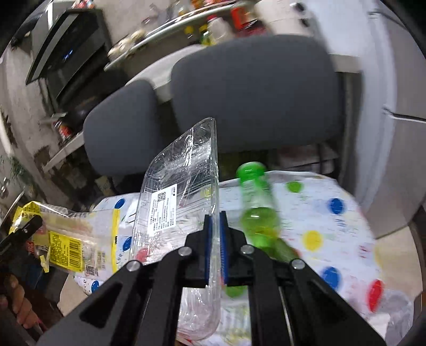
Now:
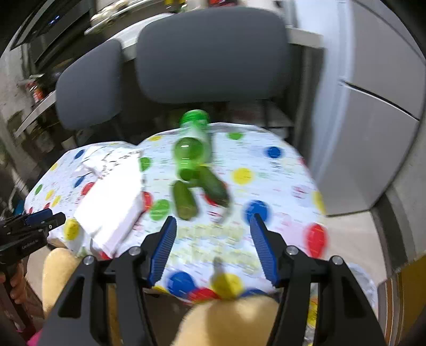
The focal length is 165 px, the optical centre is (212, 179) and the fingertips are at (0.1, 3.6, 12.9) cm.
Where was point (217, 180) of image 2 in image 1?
[289, 248]
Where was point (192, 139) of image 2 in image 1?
[263, 208]
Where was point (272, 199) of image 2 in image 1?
[342, 263]
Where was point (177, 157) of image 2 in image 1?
[247, 227]
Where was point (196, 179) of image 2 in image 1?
[268, 249]
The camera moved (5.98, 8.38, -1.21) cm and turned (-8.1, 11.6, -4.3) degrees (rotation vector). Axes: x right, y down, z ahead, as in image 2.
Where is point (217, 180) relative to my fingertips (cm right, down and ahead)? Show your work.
Same point in image 1: (289, 248)
Lens distortion: too large to triangulate
Depth ≈ 24.1 cm
Right of the camera = (x - centre x) · depth / focal length = (217 - 212) · 24.1 / 165 = 0.7 cm
Down from the camera = (y - centre y) · depth / focal length = (180 - 179) · 24.1 / 165 = 0.1 cm
Offset = (right, down, depth) - fingertips = (0.7, 0.1, 24.1) - (0.1, 3.6, 12.9) = (0.6, -3.5, 11.2) cm
Between the fingers? no
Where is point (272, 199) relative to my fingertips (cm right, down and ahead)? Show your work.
Same point in image 1: (342, 263)
Lens distortion: too large to triangulate
Depth ≈ 22.8 cm
Right of the camera ≈ 8.8 cm
Down from the camera ≈ 2.9 cm
Offset = (right, down, depth) - fingertips = (8.8, 2.9, 22.8) - (0.1, 3.6, 12.9) = (8.7, -0.7, 9.9) cm
Between the fingers? no
